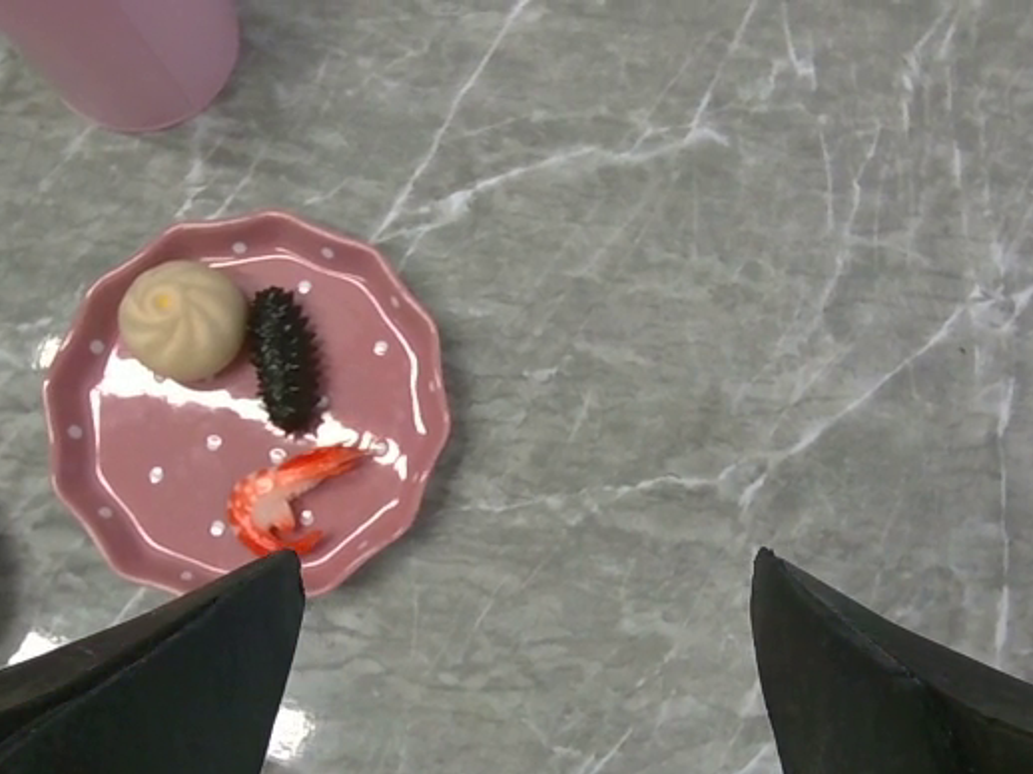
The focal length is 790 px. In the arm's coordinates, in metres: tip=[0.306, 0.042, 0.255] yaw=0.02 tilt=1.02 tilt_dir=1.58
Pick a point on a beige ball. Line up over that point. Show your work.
Beige ball: pixel (182, 314)
Spot straight below the gripper: (539, 580)
Error right in the picture ~ -0.167 m
Error up in the picture ~ 0.121 m
Picture right, in the arm's axes = (cos(yaw), sin(yaw)) = (cos(0.02), sin(0.02)) = (1.000, 0.020)
Picture up, in the arm's axes = (-sin(yaw), cos(yaw)) = (-0.020, 1.000)
Move = error right * picture right + error up * picture up = -0.167 * (1.000, 0.020) + 0.121 * (-0.020, 1.000) = (-0.169, 0.118) m
New position = tip + move = (0.306, 0.042) + (-0.169, 0.118) = (0.137, 0.160) m
Distance to move = sqrt((-0.169)**2 + 0.118**2) = 0.206 m
Lined up already (within 0.02 m)? 0.206 >= 0.02, so no
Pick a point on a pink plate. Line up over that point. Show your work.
Pink plate: pixel (150, 453)
Spot straight below the gripper: (539, 580)
Error right in the picture ~ -0.194 m
Error up in the picture ~ 0.061 m
Picture right, in the arm's axes = (cos(yaw), sin(yaw)) = (cos(0.02), sin(0.02)) = (1.000, 0.020)
Picture up, in the arm's axes = (-sin(yaw), cos(yaw)) = (-0.020, 1.000)
Move = error right * picture right + error up * picture up = -0.194 * (1.000, 0.020) + 0.061 * (-0.020, 1.000) = (-0.195, 0.057) m
New position = tip + move = (0.306, 0.042) + (-0.195, 0.057) = (0.111, 0.099) m
Distance to move = sqrt((-0.195)**2 + 0.057**2) = 0.203 m
Lined up already (within 0.02 m)? 0.203 >= 0.02, so no
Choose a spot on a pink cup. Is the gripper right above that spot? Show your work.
Pink cup: pixel (138, 64)
Spot straight below the gripper: (539, 580)
Error right in the picture ~ -0.194 m
Error up in the picture ~ 0.244 m
Picture right, in the arm's axes = (cos(yaw), sin(yaw)) = (cos(0.02), sin(0.02)) = (1.000, 0.020)
Picture up, in the arm's axes = (-sin(yaw), cos(yaw)) = (-0.020, 1.000)
Move = error right * picture right + error up * picture up = -0.194 * (1.000, 0.020) + 0.244 * (-0.020, 1.000) = (-0.199, 0.240) m
New position = tip + move = (0.306, 0.042) + (-0.199, 0.240) = (0.107, 0.282) m
Distance to move = sqrt((-0.199)**2 + 0.240**2) = 0.312 m
Lined up (within 0.02 m)? 0.312 >= 0.02, so no
